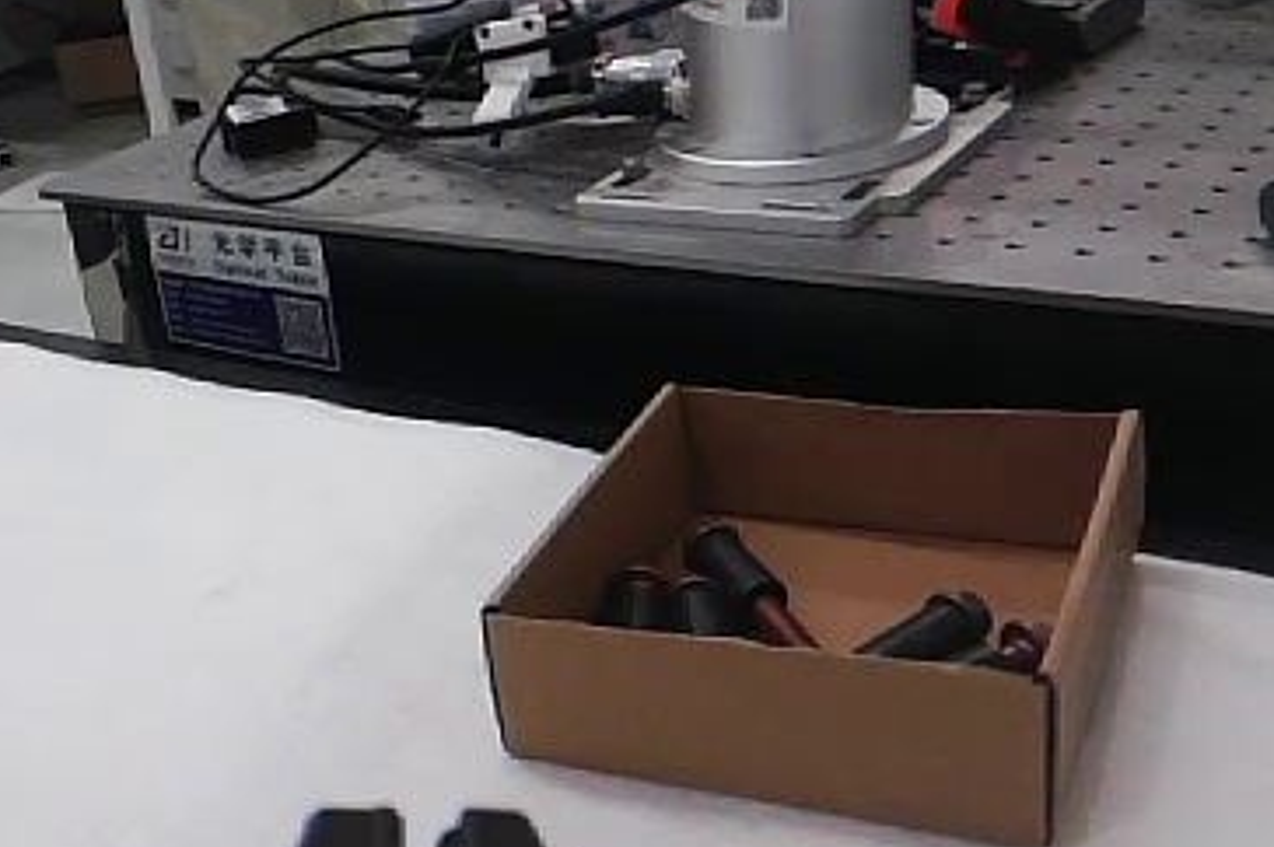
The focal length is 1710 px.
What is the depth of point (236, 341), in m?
0.872
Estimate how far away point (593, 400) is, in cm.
73.6
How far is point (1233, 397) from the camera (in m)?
0.563
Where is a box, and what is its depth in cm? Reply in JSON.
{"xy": [873, 512], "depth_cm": 56.8}
